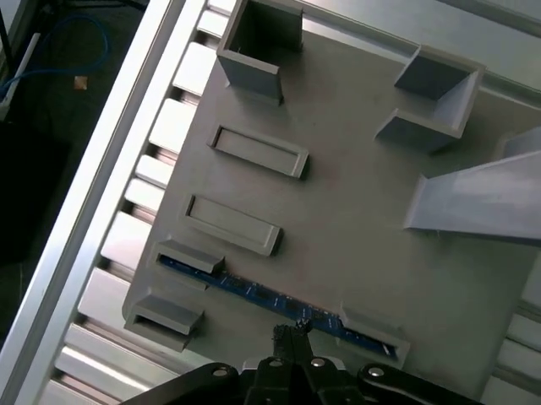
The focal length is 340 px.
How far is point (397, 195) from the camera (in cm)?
19.6
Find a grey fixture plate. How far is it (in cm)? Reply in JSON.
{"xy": [450, 290], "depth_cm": 19.3}
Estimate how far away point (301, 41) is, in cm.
19.4
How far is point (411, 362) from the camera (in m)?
0.193
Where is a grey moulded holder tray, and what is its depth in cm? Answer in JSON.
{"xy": [438, 83], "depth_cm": 17.8}
